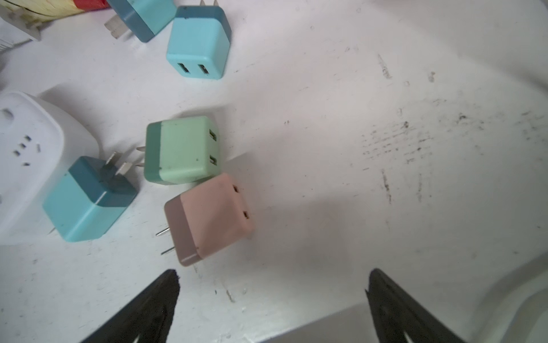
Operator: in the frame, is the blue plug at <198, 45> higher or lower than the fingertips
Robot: higher
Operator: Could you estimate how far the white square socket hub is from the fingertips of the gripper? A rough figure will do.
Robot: 19 centimeters
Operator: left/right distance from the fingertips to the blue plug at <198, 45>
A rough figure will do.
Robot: left by 5 centimeters
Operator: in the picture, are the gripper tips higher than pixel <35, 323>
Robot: yes
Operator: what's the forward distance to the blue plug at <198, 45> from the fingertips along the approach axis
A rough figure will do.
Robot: 11 centimeters
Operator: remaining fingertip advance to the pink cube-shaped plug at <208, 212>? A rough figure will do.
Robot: 4 centimeters
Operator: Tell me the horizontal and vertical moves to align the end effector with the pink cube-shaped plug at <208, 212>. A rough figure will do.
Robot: left by 4 centimeters, up by 1 centimeter
